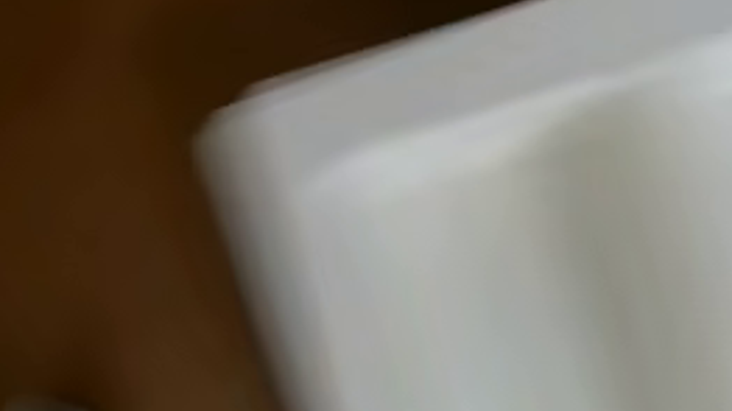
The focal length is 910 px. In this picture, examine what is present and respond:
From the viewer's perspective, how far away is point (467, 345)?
0.252 metres

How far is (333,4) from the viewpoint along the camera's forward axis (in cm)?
25.5

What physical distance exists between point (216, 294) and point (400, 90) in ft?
0.331

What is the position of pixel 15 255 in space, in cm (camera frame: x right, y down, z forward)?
(-10.8, 1.5, 28.8)

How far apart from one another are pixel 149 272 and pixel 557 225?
12.1 centimetres

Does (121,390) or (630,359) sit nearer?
(630,359)

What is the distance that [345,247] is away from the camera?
0.757ft

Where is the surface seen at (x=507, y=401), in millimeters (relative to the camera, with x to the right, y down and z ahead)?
(39, 54, 250)

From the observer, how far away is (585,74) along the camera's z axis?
0.191 metres

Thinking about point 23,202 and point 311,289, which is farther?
point 23,202

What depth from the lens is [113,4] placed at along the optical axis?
27.3 cm

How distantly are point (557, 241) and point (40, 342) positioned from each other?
16.2 centimetres

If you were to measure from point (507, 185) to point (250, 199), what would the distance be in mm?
73

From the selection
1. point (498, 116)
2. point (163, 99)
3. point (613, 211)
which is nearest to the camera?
point (498, 116)

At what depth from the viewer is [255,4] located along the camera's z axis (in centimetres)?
26.1

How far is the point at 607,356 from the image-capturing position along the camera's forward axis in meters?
0.242

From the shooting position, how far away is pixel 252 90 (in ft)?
0.860

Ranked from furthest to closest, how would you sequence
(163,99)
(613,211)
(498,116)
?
(163,99) → (613,211) → (498,116)

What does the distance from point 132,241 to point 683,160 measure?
16.0cm

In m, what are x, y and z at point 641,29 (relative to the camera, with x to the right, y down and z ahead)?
(0.058, -0.037, 0.187)

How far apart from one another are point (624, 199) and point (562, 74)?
0.194 feet

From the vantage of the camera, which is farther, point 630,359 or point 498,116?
point 630,359

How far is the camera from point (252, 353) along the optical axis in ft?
0.883
